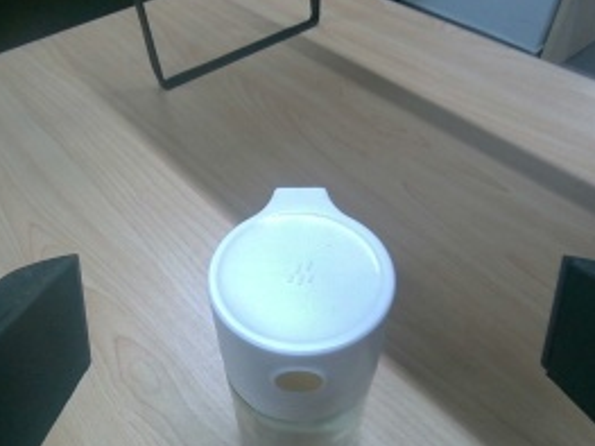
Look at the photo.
What's the distance between the spot at pixel (x=177, y=155) and the spot at pixel (x=507, y=134) in millimetres? Leave out the unit.
383
What's the depth to the spot at pixel (x=292, y=383) in millimetres? Leave out the unit.
228
I want the depth gap: how far behind the spot at pixel (x=430, y=109) is the spot at pixel (x=268, y=50) in millimetres? Leave out the unit.
112
The spot at pixel (x=177, y=155) vs the spot at pixel (x=299, y=41), which is nearer the lens?
spot at pixel (x=177, y=155)
Is the spot at pixel (x=455, y=141) less than 250 mm from the camera? Yes or no?
no
I want to know how far the spot at pixel (x=507, y=134) is from the camera. Answer in millimetres. Leave out the unit.
585
